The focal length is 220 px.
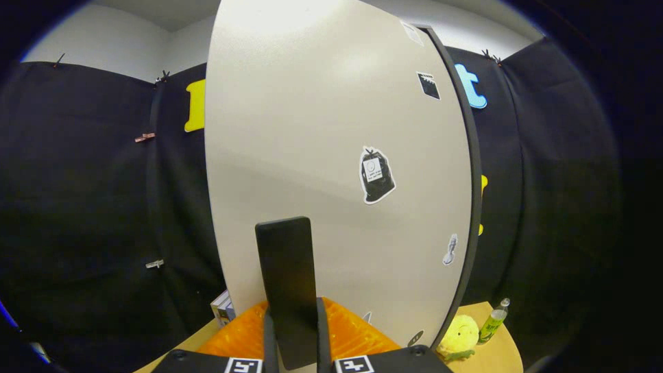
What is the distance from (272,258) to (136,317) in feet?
3.337

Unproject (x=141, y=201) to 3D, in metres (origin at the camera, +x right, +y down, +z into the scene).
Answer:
(-0.793, 0.055, 0.699)

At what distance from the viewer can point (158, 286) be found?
0.676 metres

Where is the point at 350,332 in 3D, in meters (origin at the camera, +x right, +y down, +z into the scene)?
(0.013, 0.082, 0.090)

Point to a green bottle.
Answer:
(493, 323)

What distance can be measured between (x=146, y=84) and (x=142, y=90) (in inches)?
1.91

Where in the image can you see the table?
(493, 362)

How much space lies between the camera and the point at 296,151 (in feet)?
0.463

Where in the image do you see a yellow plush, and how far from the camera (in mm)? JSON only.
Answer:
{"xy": [459, 334], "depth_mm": 426}

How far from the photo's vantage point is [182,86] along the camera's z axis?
757mm

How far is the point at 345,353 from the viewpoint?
71 mm

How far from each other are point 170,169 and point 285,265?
93.1 cm

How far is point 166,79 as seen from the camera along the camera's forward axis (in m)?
0.756

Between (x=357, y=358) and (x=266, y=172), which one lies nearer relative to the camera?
(x=357, y=358)

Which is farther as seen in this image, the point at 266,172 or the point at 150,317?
the point at 150,317

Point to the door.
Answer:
[329,142]

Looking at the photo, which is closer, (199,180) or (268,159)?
(268,159)

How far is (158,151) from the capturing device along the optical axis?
2.502 feet

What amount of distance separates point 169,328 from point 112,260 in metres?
0.485

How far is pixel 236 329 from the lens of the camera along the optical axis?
8.7 centimetres

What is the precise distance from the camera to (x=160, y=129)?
761 mm
